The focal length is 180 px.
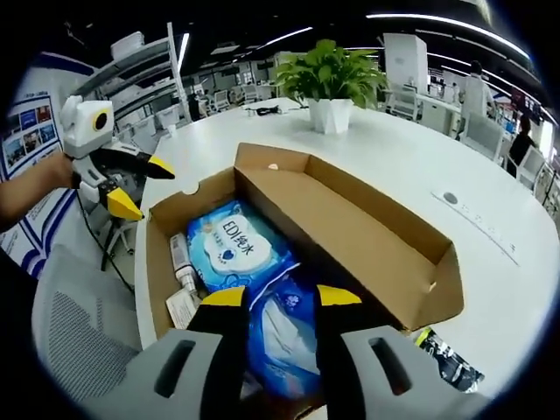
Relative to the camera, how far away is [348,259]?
13.6 cm

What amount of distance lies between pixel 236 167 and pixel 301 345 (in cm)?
24.4

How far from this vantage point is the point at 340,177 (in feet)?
0.983

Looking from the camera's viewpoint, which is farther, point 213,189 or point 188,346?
point 213,189

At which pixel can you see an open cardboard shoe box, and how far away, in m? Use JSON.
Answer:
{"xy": [157, 262], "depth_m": 0.176}

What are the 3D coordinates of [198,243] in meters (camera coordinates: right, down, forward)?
(-0.117, 0.051, 0.241)

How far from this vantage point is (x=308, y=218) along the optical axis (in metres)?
0.183

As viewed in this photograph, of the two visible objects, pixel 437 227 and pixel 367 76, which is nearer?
pixel 437 227

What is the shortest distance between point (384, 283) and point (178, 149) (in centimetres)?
91.9

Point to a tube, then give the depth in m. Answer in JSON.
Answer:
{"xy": [182, 262], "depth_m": 0.217}

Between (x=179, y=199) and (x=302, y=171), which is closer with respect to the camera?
(x=179, y=199)

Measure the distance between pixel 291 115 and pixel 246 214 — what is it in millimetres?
788

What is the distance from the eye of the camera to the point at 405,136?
21.24 inches

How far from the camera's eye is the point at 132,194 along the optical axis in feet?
5.901

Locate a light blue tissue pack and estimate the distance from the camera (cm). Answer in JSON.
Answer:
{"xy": [232, 245], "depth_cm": 22.1}

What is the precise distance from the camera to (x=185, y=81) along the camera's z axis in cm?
437.9

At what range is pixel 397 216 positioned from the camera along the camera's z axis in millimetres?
221

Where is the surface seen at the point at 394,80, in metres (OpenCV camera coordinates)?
(3.079, -3.448, 3.420)

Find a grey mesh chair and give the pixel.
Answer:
[79,332]

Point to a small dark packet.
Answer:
(446, 354)

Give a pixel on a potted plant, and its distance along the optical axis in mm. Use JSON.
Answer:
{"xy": [337, 79], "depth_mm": 435}

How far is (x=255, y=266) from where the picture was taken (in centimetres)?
18.9

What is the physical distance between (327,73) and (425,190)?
0.379 metres
